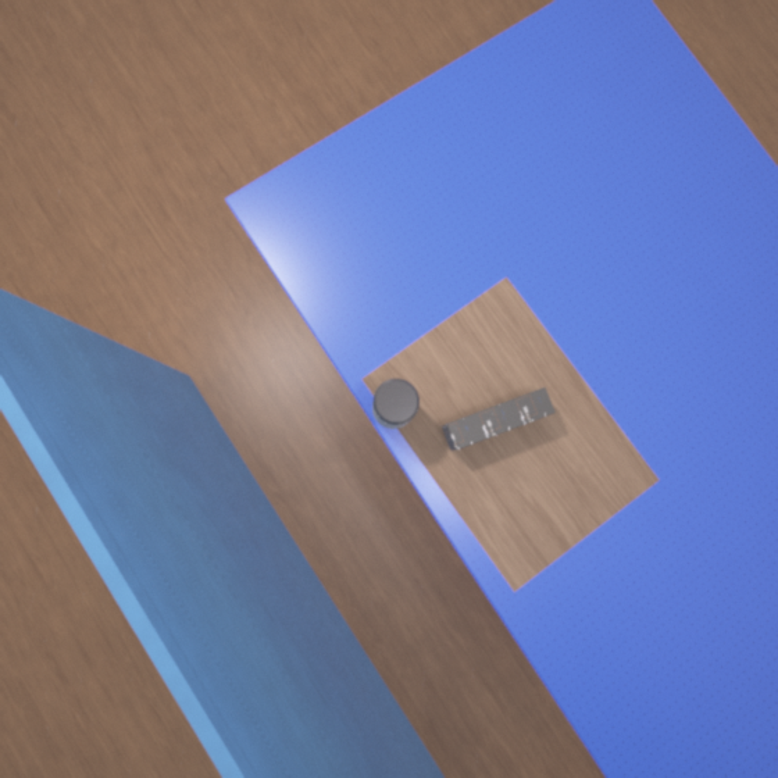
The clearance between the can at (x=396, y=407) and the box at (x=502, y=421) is 0.050 metres.
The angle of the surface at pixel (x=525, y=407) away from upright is 90 deg.
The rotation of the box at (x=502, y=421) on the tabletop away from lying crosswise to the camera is 20 deg.
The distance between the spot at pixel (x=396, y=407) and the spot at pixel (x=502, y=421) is 0.171 metres.
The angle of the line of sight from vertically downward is 7 deg.
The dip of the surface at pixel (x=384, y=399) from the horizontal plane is 1 deg.
